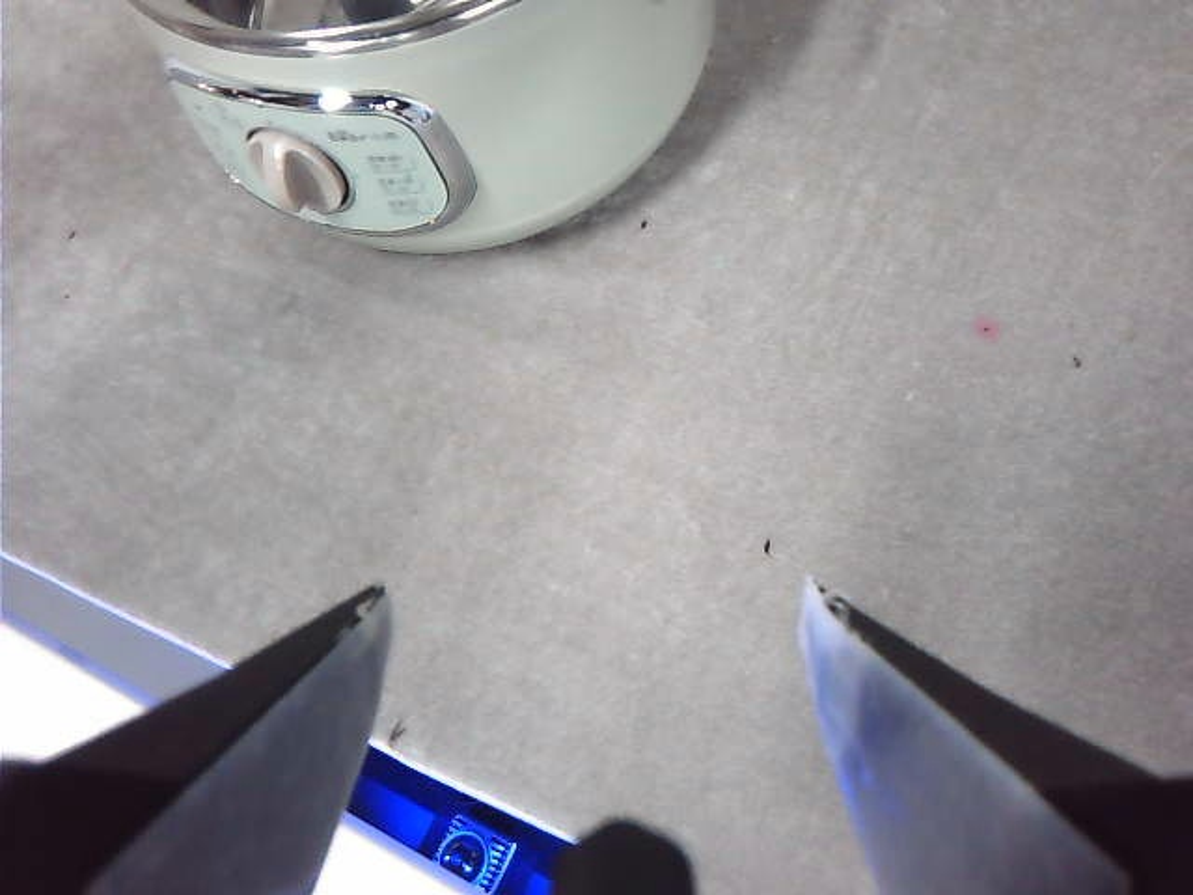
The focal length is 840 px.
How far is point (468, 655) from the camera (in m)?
0.334
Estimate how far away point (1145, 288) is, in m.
0.350
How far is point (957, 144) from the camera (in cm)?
38.7
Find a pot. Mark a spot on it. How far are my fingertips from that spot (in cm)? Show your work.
Where the fingertips would meet: at (610, 607), depth ≈ 13.4 cm
Pot: at (431, 112), depth ≈ 30.3 cm
Ahead = object depth − fingertip depth = 30.3 − 13.4 = 16.9 cm
Right of the fingertips ≈ -6.4 cm
Down from the fingertips ≈ -14.5 cm
Straight-line distance = √(ahead² + right² + down²) = √(16.9² + (-6.4)² + (-14.5)²) = 23.2 cm
